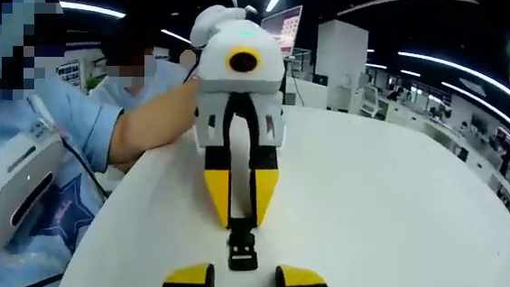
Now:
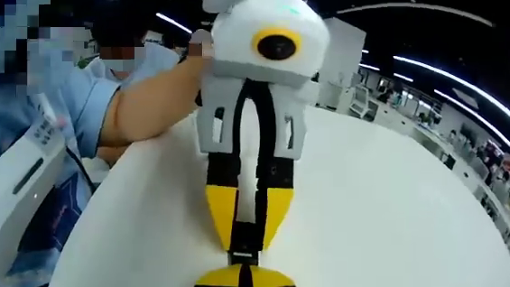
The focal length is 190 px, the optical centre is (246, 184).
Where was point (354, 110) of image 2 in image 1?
[365, 111]
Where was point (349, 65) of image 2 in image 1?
[356, 66]
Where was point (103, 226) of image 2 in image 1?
[116, 219]
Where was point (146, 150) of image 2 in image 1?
[157, 156]
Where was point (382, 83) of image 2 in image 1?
[391, 81]
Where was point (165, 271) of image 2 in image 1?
[167, 253]
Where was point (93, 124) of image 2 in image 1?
[107, 134]
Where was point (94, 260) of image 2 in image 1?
[106, 246]
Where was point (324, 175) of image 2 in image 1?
[323, 170]
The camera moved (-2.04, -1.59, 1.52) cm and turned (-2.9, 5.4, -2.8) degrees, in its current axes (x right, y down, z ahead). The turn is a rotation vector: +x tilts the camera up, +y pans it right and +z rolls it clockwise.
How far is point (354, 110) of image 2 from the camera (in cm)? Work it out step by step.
Match in image 1: (365, 111)
Lens distortion: too large to triangulate
Estimated depth: about 288.0 cm
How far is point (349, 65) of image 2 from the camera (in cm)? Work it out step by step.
Match in image 1: (356, 66)
Lens distortion: too large to triangulate
Estimated depth: about 355.2 cm
